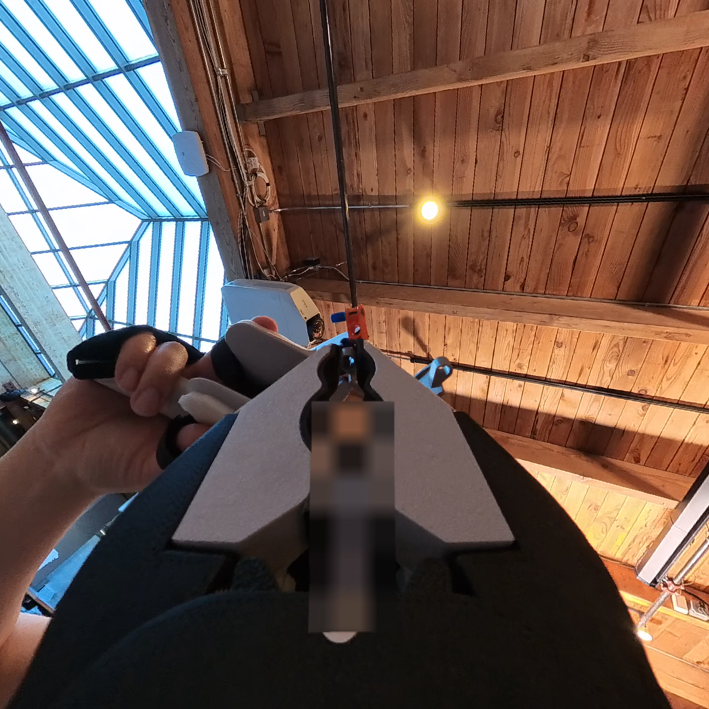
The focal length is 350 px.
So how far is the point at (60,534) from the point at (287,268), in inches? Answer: 124.2 inches or so.
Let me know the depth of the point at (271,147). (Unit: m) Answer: Looks like 2.776 meters.
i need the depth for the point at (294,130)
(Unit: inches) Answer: The camera is 103.3 inches from the point at (294,130).
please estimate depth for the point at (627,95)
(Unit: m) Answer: Around 1.789 meters.
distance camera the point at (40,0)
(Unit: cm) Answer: I'd say 442.8 centimeters.
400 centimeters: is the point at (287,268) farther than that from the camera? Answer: No
